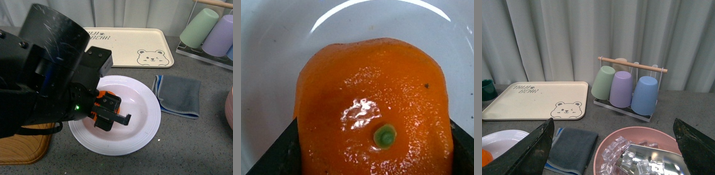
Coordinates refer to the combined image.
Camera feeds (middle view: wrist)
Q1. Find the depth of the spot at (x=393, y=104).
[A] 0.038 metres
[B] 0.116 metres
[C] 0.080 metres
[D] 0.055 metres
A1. C

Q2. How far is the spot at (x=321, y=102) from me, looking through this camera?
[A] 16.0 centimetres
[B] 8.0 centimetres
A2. B

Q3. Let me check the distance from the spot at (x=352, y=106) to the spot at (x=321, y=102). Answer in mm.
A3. 10 millimetres

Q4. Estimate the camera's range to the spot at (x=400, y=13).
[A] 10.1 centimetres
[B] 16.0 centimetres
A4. B

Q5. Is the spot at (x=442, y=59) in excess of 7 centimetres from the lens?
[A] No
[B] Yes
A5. B

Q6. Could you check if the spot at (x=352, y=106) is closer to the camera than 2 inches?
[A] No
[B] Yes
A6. A

